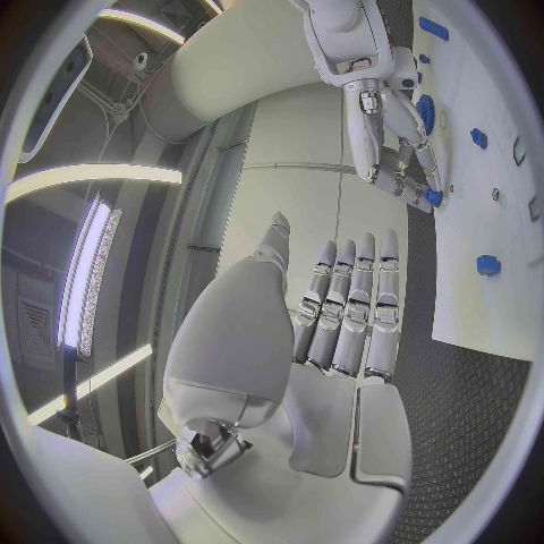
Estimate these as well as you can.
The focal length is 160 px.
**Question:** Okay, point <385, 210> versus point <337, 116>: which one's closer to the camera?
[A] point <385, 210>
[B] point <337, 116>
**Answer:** A

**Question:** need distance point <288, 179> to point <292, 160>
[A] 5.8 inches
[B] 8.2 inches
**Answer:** A

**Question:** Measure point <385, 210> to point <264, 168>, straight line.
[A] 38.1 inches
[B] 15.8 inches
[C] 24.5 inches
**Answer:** A

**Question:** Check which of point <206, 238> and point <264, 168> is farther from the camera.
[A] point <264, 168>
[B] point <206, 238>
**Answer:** B

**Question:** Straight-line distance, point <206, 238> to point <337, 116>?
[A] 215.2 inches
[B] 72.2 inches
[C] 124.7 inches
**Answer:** B

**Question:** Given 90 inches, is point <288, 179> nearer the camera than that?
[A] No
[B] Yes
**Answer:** B

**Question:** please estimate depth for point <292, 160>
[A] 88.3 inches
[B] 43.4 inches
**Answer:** B

